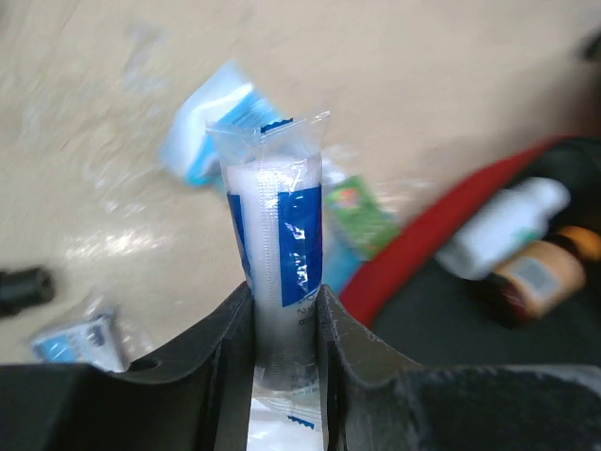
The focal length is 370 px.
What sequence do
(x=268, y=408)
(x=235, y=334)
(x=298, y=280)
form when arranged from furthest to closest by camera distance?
(x=268, y=408), (x=298, y=280), (x=235, y=334)

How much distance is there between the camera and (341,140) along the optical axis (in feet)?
0.970

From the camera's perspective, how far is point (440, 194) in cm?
30.5

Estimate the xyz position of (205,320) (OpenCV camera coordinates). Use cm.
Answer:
(-2.6, 2.6, 10.1)

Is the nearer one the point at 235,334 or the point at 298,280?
the point at 235,334

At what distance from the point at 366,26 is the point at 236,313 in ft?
0.953

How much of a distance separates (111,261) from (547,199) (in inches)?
12.79

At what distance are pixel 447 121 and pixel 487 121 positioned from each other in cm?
3.9

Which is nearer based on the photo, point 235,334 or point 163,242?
point 235,334

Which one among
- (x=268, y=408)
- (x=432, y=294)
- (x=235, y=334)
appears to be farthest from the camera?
(x=432, y=294)

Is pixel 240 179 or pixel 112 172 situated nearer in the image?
pixel 240 179

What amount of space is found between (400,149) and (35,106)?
0.272 m

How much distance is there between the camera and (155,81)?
275mm

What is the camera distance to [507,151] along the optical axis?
1.054ft

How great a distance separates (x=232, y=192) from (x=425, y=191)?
0.228 m

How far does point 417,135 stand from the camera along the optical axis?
1.009 ft

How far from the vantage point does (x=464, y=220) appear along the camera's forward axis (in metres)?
0.249

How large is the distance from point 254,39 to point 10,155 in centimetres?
19.4

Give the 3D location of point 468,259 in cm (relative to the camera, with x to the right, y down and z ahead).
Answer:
(11.7, 2.4, 25.5)

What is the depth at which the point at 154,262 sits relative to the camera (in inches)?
10.29

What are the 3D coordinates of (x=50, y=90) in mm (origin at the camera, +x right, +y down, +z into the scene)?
(-177, -96, 261)

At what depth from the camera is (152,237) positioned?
263 millimetres

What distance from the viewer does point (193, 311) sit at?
0.262 metres
